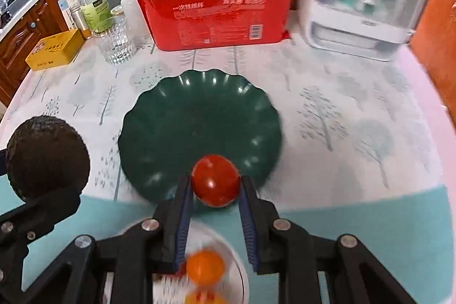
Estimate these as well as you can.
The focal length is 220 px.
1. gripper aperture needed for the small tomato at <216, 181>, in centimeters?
2.6 cm
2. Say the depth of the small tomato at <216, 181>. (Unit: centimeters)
11.1 cm
